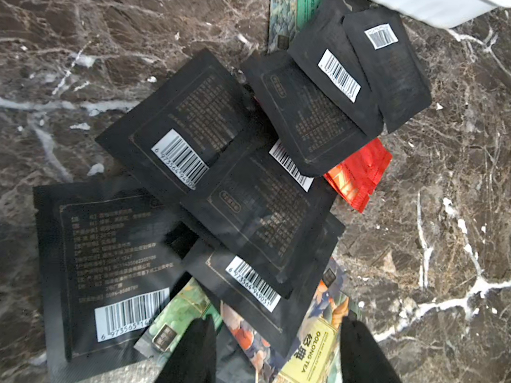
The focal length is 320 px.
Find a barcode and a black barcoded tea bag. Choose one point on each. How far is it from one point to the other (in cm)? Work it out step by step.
Barcode: at (128, 315), depth ≈ 16.4 cm
Black barcoded tea bag: at (376, 31), depth ≈ 25.1 cm
Gap in the image plane ≈ 22.8 cm
Depth gap = 25.1 - 16.4 = 8.7 cm
Distance = √(gap in the image plane² + depth gap²) = √(22.8² + 8.7²) = 24.4 cm
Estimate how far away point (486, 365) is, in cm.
26.8
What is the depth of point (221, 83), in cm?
19.9
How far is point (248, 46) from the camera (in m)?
0.217
